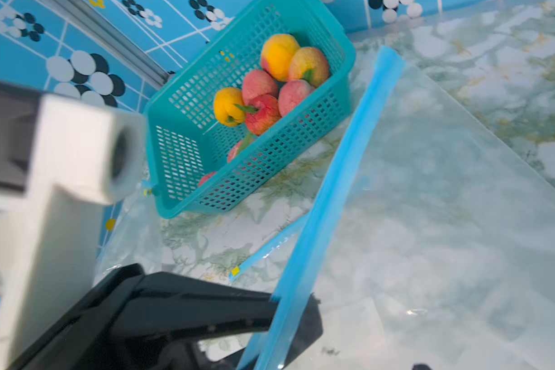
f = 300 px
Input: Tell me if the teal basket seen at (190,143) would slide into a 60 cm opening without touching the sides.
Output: Yes.
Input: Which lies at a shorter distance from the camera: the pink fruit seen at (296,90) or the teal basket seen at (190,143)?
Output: The pink fruit.
